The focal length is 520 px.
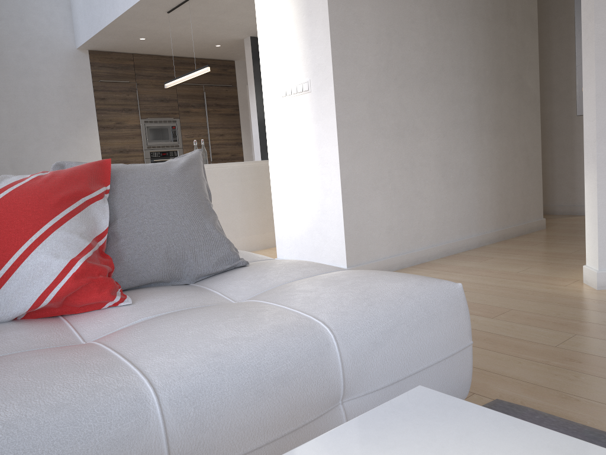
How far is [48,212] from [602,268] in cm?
262

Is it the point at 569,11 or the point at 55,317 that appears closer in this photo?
the point at 55,317

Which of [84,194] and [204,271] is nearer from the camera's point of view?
[84,194]

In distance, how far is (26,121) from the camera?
646cm

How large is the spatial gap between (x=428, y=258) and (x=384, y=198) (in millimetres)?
631

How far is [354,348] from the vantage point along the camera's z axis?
118 centimetres

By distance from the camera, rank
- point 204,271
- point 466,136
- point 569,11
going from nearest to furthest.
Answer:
point 204,271
point 466,136
point 569,11

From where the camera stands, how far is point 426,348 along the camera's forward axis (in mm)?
1326

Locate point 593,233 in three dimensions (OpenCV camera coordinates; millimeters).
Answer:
(1529, 33, 2758)

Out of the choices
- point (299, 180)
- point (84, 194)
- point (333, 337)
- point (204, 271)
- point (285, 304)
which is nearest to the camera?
point (333, 337)

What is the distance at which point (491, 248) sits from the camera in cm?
414

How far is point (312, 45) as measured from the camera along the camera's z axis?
3.31 metres

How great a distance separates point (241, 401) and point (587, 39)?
2643mm

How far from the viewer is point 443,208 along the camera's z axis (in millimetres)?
3948

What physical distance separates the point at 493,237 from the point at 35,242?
3787mm

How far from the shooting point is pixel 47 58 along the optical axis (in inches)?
259

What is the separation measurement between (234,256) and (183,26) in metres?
5.19

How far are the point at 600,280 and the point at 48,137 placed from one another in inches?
248

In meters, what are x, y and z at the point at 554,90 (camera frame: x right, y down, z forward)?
(2.74, -1.48, 5.70)

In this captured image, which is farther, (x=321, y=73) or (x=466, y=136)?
(x=466, y=136)

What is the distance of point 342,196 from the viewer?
10.8 ft

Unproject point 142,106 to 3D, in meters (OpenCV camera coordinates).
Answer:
(-2.25, -1.70, 7.37)

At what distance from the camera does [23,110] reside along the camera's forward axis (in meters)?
6.44
